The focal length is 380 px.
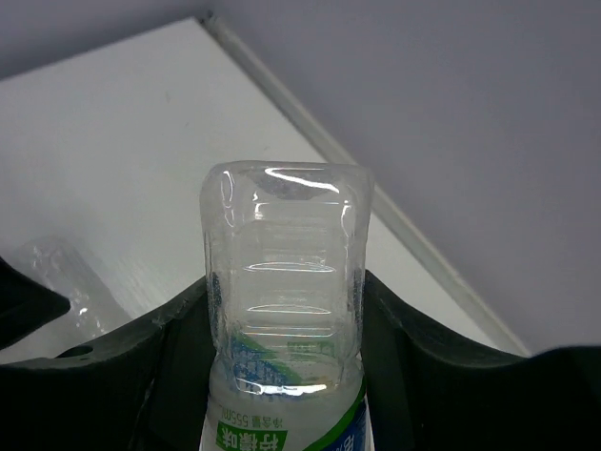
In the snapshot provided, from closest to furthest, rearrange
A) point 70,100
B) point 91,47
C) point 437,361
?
point 437,361, point 70,100, point 91,47

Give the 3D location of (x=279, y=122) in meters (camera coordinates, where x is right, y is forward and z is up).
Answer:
(-0.032, 0.583, 0.159)

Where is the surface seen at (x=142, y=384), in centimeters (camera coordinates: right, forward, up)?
(-3.1, 7.3, -3.1)

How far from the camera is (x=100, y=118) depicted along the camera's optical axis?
50.9 centimetres

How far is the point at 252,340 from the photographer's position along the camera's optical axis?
12.4 cm

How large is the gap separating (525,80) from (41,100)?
1.898ft

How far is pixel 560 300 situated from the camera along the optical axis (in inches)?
18.21

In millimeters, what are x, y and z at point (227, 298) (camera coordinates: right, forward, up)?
(-26, 135, -26)

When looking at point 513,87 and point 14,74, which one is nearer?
point 513,87

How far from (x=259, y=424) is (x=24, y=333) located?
0.883 feet

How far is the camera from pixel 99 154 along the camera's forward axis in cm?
48.6

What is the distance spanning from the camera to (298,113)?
61.2 cm

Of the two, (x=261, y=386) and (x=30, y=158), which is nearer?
(x=261, y=386)

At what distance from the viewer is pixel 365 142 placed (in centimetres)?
56.2

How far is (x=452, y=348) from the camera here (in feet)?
0.241

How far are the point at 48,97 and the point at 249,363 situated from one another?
1.788ft

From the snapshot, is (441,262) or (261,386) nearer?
(261,386)

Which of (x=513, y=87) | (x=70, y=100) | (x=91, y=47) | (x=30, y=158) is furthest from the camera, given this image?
(x=91, y=47)

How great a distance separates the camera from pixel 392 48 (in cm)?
44.4

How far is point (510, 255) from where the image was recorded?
48.2 centimetres

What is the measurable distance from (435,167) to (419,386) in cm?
46.6

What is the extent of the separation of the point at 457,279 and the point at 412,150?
20.2 centimetres

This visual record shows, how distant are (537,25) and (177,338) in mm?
393
